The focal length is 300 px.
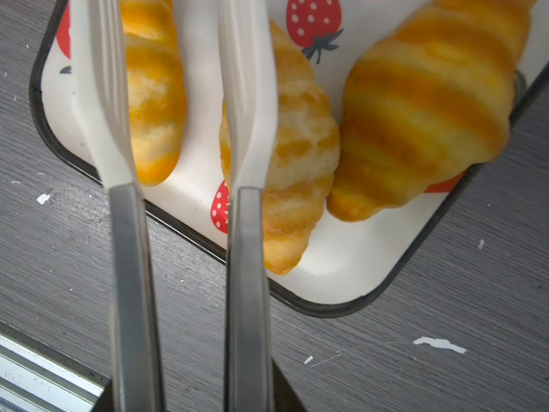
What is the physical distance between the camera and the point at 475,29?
0.161 m

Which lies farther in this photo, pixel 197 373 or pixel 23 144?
pixel 197 373

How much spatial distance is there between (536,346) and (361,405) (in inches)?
4.79

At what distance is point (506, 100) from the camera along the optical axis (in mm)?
167

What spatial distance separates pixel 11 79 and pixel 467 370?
383mm

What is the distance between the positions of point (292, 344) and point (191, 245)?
0.345 feet

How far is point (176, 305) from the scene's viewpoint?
0.223 meters

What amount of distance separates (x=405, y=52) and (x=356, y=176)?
61 mm

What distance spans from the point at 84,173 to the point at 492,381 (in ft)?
1.052

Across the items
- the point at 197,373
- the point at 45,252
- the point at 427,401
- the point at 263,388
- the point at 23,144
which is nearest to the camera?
the point at 263,388

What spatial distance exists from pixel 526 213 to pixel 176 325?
0.809 feet

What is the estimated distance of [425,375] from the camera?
9.99 inches

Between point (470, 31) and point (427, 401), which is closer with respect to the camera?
point (470, 31)

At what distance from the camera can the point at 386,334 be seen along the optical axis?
24.4 cm

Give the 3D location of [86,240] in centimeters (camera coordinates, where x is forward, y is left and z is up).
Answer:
(20.4, 14.6, -2.6)

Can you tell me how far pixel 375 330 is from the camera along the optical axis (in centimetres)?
24.2

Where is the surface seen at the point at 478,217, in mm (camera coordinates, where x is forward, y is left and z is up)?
(229, -126, -6)

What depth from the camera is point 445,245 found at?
0.232 metres

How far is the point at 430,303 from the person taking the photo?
24.1 cm

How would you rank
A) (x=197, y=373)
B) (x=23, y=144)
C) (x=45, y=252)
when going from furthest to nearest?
(x=197, y=373) → (x=45, y=252) → (x=23, y=144)

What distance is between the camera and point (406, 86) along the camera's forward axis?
160 mm

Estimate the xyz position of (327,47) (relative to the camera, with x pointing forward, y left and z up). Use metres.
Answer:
(0.191, -0.030, 0.091)

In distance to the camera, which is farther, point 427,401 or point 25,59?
point 427,401
